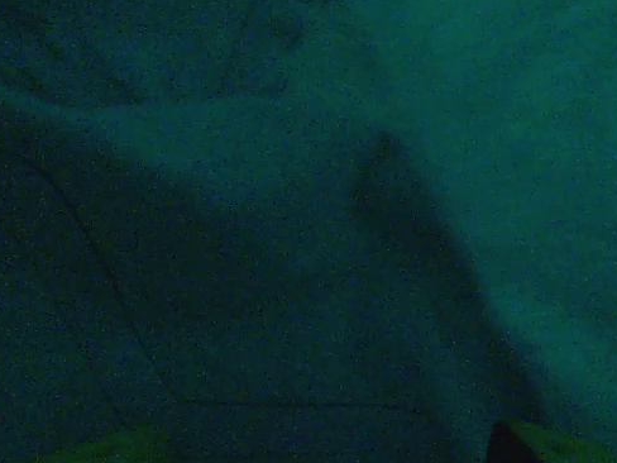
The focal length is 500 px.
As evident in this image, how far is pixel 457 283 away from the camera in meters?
0.149

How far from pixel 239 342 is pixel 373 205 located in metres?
0.056

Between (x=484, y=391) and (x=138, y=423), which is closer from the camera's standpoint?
(x=138, y=423)

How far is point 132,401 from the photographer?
0.110m

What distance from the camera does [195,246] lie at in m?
0.123

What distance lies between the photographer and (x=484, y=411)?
140 millimetres

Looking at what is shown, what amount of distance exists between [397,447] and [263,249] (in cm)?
6.4

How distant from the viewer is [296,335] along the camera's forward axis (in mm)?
129

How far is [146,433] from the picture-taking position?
83 millimetres

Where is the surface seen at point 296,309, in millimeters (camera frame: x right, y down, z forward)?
(-3, 21, 131)

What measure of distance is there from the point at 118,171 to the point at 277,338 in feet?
0.184

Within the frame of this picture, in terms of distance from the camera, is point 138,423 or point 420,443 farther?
point 420,443

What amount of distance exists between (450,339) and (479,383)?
0.051 ft

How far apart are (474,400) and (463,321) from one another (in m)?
0.023

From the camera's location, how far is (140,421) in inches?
4.28

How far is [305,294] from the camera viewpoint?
0.438 feet

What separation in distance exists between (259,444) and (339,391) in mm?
25

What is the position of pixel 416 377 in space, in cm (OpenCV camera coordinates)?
(3.0, 4.1, 13.6)

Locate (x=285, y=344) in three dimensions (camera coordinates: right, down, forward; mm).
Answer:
(-6, 29, 127)

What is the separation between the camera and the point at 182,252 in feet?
0.399

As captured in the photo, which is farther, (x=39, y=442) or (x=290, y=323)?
(x=290, y=323)
